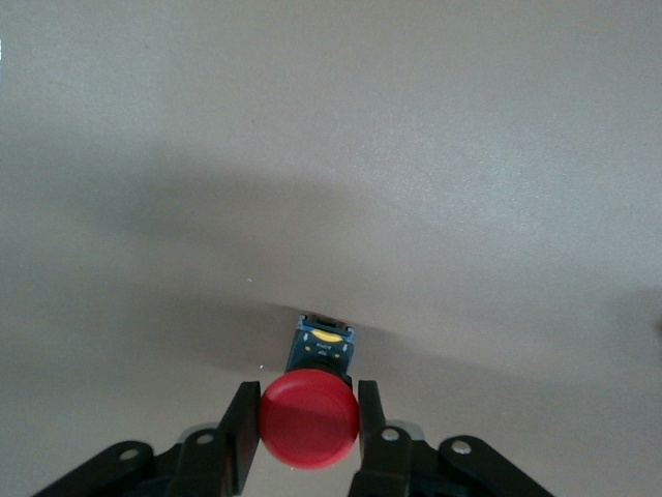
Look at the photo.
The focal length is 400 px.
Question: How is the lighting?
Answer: The lighting is dim and soft, with blurry shadows across the pale surface.

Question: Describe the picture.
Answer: Black gripper fingers are on either side of a round red object, with a small dark blue item with yellow markings just beyond it on a plain greyish surface.

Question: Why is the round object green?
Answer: The round object is actually red, not green.

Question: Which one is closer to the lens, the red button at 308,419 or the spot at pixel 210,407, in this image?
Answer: red button at 308,419

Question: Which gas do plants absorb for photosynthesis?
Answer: Carbon dioxide

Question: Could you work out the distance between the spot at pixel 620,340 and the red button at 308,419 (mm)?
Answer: 195

